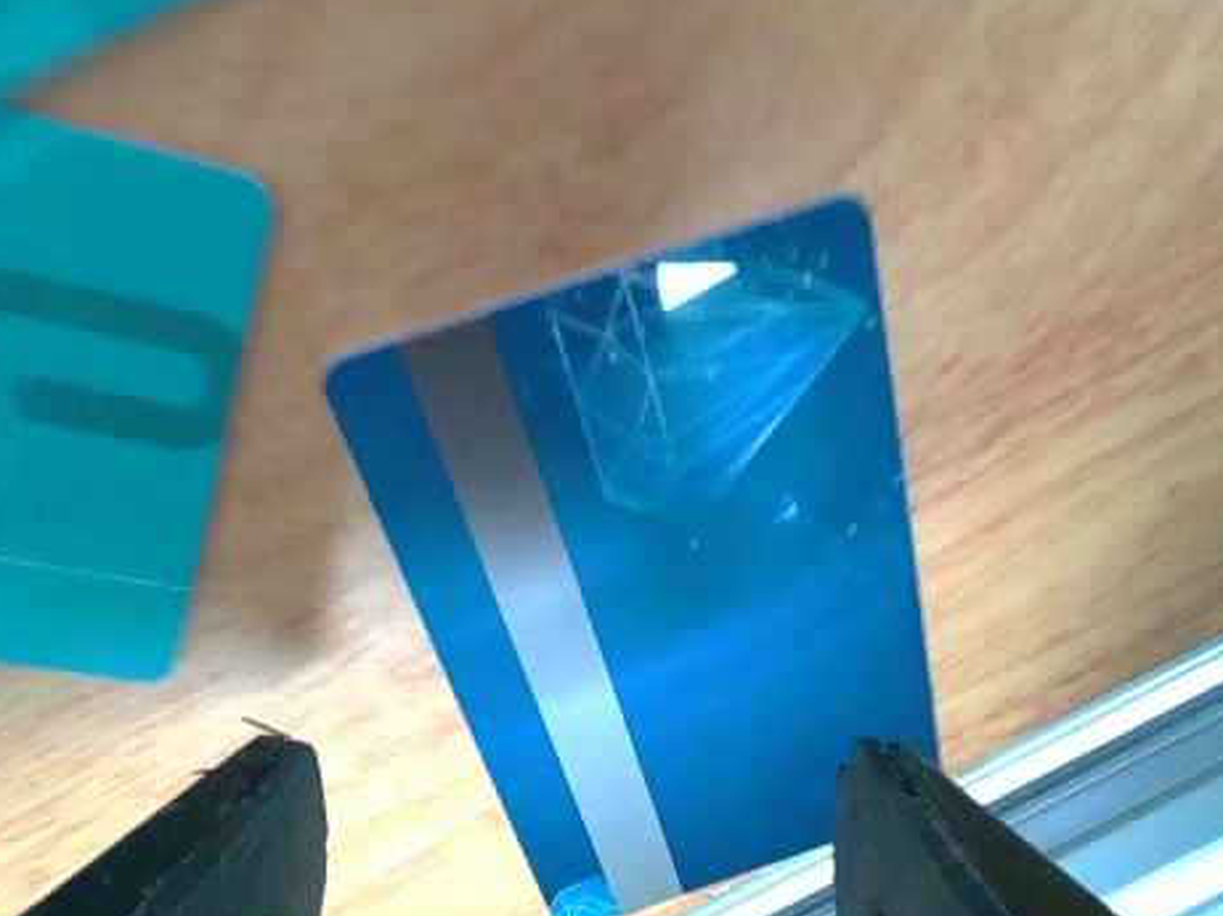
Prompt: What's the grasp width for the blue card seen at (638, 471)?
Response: About 54 mm across.

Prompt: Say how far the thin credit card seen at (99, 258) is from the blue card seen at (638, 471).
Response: About 53 mm.

